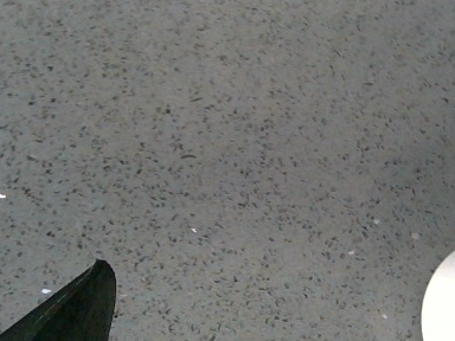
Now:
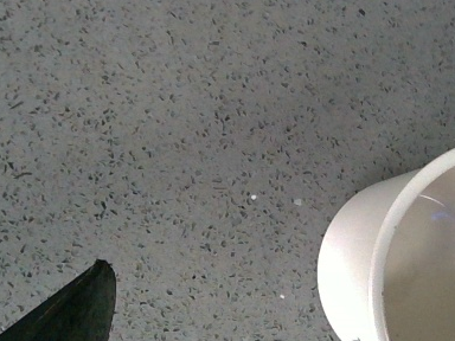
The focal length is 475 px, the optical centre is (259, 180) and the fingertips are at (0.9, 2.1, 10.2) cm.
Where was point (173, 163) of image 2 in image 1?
[311, 176]
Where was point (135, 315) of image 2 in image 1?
[253, 299]
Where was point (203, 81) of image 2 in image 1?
[352, 113]
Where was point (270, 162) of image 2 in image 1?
[397, 195]
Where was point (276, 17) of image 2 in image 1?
[426, 73]
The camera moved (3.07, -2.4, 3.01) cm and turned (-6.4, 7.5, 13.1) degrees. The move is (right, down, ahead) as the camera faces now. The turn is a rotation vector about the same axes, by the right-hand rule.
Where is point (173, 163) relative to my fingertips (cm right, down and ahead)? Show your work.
Match in image 1: (311, 176)
Lens distortion: small
With the camera's turn undone = (311, 176) rotated by (6.4, -7.5, -13.1) degrees = (241, 119)
Shift in x = 241 - 173 = 68 px
Pixels from centre = 241 - 259 = -18 px
Depth = (focal length * move right - pixels from centre * move ahead) / shift = (475 * 3.07 - (-18) * 3.01) / 68 = (1458.25 - (-54.18)) / 68 = 1512.43 / 68 = 22.2 cm
Right of the camera = (x - centre x) * depth / focal length = (173 - 259) * 22.2 / 475 = -4.0 cm
Down from the camera = (y - centre y) * depth / focal length = (163 - 180) * 22.2 / 475 = -0.8 cm
From the fingertips = (right, down, depth) - fingertips = (-4.0, -0.8, 22.2) - (0.9, 2.1, 10.2) = (-4.9, -2.9, 12.0) cm
Would the fingertips close on that exact spot? no
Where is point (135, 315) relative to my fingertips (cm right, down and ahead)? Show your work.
Match in image 1: (253, 299)
Lens distortion: small
With the camera's turn undone = (253, 299) rotated by (6.4, -7.5, -13.1) degrees = (213, 250)
Shift in x = 213 - 135 = 78 px
Pixels from centre = 213 - 259 = -46 px
Depth = (focal length * move right - pixels from centre * move ahead) / shift = (475 * 3.07 - (-46) * 3.01) / 78 = (1458.25 - (-138.46)) / 78 = 1596.71 / 78 = 20.5 cm
Right of the camera = (x - centre x) * depth / focal length = (135 - 259) * 20.5 / 475 = -5.4 cm
Down from the camera = (y - centre y) * depth / focal length = (315 - 180) * 20.5 / 475 = 5.8 cm
From the fingertips = (right, down, depth) - fingertips = (-5.4, 5.8, 20.5) - (0.9, 2.1, 10.2) = (-6.3, 3.7, 10.3) cm
Would the fingertips close on that exact spot? no
